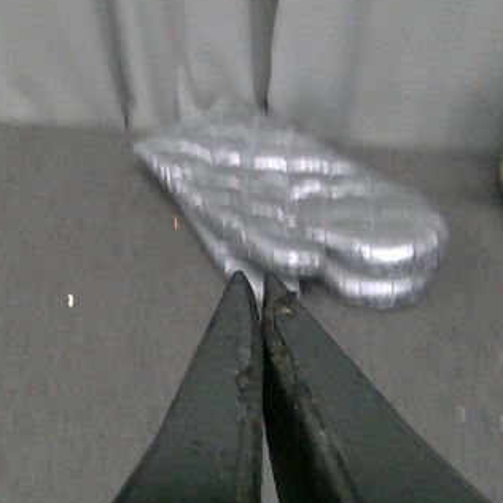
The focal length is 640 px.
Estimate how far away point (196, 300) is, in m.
0.488
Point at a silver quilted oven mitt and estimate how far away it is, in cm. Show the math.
Pixel: (274, 202)
Edge pixels: (139, 141), (424, 289)
Size in pixels = √((424 − 139)² + (289 − 141)²) = 321 px
Real size ≈ 27.8 cm
Distance from the camera = focal length × real size / size in pixels = 640 × 27.8 / 321 = 55.4 cm
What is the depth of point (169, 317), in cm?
47.1
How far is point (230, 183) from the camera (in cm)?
55.7
